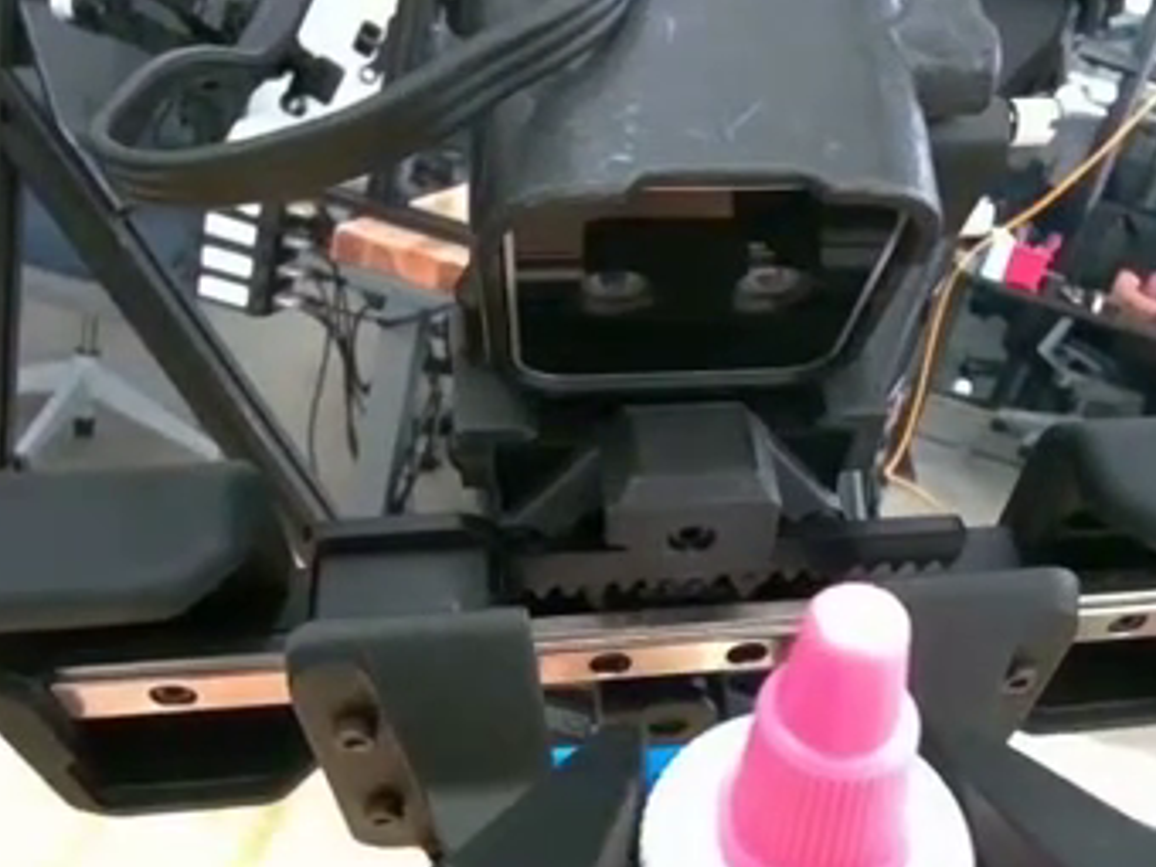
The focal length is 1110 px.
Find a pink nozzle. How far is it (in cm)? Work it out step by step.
Position in the image: (817, 841)
Edge pixels: (746, 743), (912, 758)
Apparent span = √((912 - 746)² + (758 - 743)²) = 167 px
True span ≈ 1.2 cm
Distance from the camera = focal length · true span / apparent span = 1110 · 1.2 / 167 = 8.0 cm
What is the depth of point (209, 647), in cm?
14.8
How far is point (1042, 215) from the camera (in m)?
3.860
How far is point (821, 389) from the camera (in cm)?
15.2
